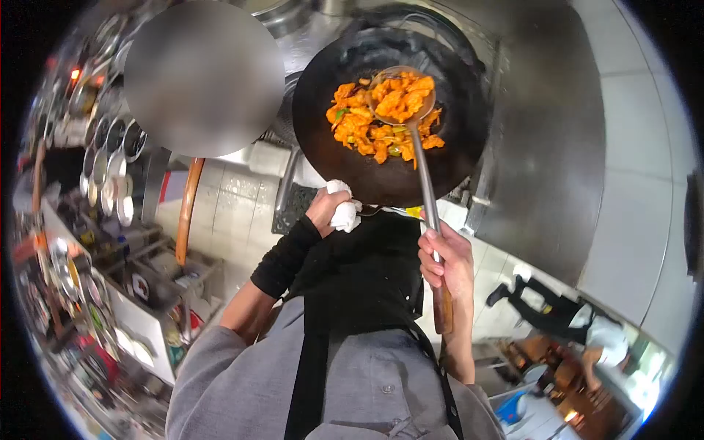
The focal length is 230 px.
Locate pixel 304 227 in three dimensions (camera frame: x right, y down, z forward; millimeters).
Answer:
(-101, 4, 417)

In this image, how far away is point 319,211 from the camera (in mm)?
406

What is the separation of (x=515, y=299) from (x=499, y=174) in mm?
1798

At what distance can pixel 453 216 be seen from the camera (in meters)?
0.73

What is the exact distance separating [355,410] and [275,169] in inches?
24.99

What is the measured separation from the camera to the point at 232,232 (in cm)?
144.6

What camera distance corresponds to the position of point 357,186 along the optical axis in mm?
489

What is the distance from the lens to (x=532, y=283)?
1694mm

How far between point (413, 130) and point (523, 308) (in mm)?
2553

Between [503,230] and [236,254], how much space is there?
1653mm

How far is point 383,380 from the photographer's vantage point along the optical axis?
7.95 inches

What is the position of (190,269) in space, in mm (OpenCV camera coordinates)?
(-1158, 299, 1210)

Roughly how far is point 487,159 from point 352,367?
2.560 feet

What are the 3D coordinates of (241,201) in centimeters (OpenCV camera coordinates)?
(-81.2, -16.5, 141.1)

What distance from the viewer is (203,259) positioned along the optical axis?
1.28 meters

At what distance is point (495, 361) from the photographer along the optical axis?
1.57m

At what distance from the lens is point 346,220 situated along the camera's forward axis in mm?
407
